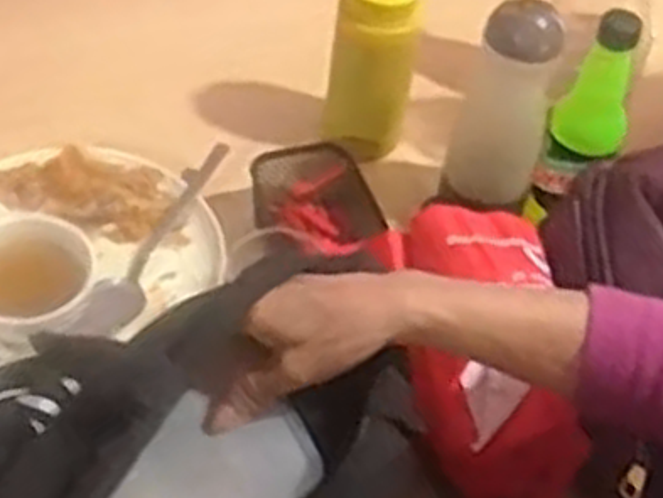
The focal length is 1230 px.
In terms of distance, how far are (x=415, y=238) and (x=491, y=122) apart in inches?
6.08

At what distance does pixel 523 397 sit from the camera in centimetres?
74.0

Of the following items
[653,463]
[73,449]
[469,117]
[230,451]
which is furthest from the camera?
[469,117]

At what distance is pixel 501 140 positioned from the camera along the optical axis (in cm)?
95.0

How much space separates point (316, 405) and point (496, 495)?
146 mm

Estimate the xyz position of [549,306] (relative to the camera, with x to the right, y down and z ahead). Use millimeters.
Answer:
(116, 30, 658)

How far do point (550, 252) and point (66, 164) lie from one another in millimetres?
380

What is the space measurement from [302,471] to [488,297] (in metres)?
0.14

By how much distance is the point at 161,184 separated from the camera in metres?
0.96

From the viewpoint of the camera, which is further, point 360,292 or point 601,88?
point 601,88

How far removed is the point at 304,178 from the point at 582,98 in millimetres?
221

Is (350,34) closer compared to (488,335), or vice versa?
(488,335)

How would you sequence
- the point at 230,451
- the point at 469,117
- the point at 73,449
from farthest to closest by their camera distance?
the point at 469,117 → the point at 230,451 → the point at 73,449

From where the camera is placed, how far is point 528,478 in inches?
29.20

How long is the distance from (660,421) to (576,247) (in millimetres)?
190

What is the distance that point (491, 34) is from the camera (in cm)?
88.9

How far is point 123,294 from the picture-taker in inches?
35.24

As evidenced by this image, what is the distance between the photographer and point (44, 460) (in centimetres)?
62.2

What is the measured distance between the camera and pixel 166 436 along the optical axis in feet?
2.22

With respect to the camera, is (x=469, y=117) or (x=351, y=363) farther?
(x=469, y=117)

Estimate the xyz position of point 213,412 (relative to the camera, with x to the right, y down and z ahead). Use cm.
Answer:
(-6.4, 8.9, 67.3)

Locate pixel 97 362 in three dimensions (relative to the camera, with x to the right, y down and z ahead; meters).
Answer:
(-0.128, 0.062, 0.672)

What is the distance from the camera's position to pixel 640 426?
0.69 metres
